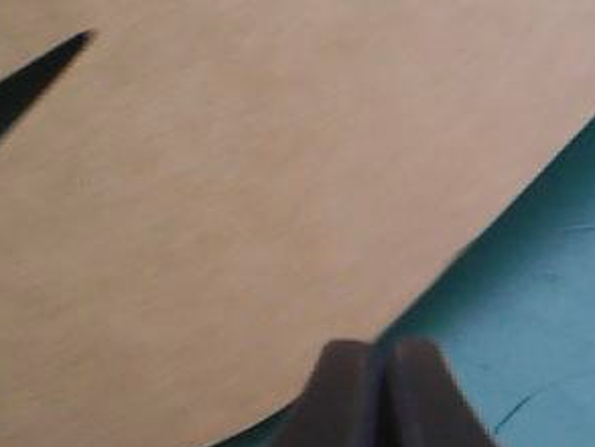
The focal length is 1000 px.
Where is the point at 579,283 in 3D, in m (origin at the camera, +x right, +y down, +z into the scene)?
(0.067, 0.014, 0.236)

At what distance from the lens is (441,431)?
9.6 centimetres

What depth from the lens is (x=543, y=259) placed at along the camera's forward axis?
0.240 meters

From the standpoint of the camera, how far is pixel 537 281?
0.237 meters

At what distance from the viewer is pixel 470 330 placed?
0.233 metres

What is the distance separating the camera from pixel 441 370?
0.110 metres

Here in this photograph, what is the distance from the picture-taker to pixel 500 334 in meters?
0.233

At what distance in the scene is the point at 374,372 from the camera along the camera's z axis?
0.109 meters

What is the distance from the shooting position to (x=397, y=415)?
10.0 centimetres

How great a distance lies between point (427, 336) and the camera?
236mm
